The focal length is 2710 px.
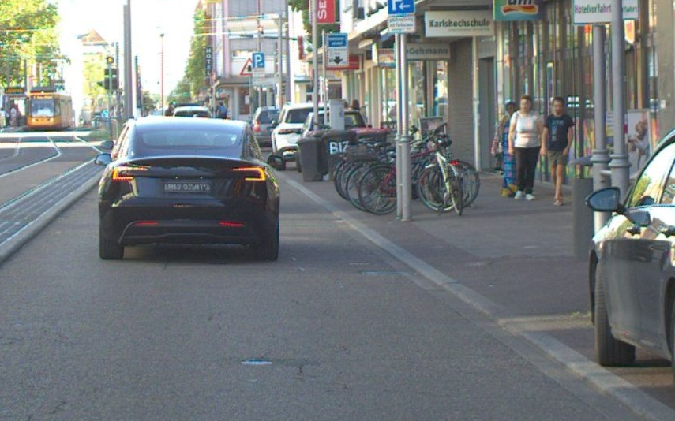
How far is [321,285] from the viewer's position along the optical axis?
2390cm

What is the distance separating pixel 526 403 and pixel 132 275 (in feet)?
36.2

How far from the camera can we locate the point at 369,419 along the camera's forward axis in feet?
44.0

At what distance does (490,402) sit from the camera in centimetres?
1426

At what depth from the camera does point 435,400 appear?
14.4 metres

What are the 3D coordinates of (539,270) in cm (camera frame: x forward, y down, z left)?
(2500, 55, -185)

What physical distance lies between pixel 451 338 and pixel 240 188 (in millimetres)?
8300

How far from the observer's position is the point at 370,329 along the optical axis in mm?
18643

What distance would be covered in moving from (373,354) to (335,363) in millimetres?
460

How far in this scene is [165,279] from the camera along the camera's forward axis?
24.1m

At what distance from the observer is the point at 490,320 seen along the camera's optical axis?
1973cm

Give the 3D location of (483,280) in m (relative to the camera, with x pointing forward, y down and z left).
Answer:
(24.10, 0.61, -1.29)

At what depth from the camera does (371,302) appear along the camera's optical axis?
21518 millimetres

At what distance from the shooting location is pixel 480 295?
22.4m

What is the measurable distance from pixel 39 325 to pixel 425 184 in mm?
17589

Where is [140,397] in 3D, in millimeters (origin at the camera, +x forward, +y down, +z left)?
(14398, 991, 1047)

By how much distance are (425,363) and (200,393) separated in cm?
220
